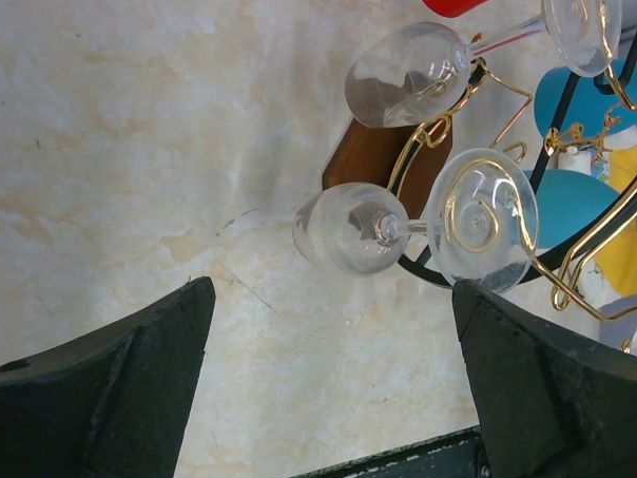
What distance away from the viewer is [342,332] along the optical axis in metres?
0.466

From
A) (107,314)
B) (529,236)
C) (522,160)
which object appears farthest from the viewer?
(522,160)

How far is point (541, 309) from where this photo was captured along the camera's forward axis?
2.179ft

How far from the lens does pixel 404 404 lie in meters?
0.519

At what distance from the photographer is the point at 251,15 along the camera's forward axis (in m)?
0.397

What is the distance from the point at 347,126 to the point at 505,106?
0.954 ft

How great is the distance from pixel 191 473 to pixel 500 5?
2.311 feet

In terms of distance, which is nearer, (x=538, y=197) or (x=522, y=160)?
(x=538, y=197)

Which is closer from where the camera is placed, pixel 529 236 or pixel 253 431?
pixel 529 236

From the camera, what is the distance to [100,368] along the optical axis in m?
0.080

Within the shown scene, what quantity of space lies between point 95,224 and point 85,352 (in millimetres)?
289

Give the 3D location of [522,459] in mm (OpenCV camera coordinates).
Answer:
(47, 51, 94)

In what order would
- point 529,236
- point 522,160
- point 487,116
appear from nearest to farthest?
1. point 529,236
2. point 487,116
3. point 522,160

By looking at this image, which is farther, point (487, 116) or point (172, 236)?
point (487, 116)

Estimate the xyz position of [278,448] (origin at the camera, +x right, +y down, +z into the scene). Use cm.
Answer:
(-4.1, 22.0, 43.2)

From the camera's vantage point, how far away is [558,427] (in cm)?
7.8

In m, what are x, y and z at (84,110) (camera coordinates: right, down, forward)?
(-0.186, -0.103, 0.331)

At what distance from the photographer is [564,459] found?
76 mm

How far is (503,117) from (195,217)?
0.470 metres

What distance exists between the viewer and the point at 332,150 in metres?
0.449

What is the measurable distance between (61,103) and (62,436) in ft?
1.080

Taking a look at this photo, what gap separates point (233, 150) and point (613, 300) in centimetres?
72.9

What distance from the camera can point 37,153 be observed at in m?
0.317
